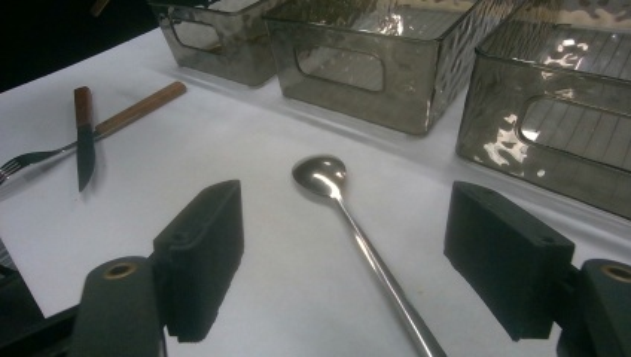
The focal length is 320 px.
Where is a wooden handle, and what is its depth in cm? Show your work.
Position in the image: (174, 89)
Opposite edges: (95, 134), (183, 85)
Size in the image = sqrt((183 - 95)^2 + (134 - 85)^2) = 101 px
Physical size ≈ 10.0 cm
Depth = focal length * physical size / size in the image = 320 * 10.0 / 101 = 31.7 cm
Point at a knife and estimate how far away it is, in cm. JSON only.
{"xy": [87, 156], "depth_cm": 28.2}
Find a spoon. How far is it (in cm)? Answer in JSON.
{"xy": [319, 173], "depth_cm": 23.8}
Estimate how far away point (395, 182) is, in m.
0.224
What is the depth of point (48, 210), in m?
0.250
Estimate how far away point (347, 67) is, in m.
0.272
